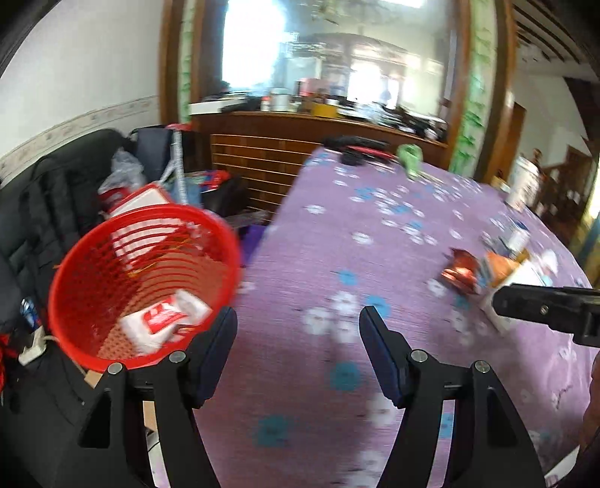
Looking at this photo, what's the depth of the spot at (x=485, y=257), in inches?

Approximately 9.7 inches.

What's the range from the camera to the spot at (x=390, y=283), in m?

Estimated at 0.232 meters.

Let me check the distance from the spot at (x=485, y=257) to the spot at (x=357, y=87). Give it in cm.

It comes to 97.6 centimeters.

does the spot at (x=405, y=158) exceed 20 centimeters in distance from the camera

yes

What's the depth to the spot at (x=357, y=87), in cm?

Estimated at 85.2 centimeters.

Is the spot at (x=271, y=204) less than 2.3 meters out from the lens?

yes

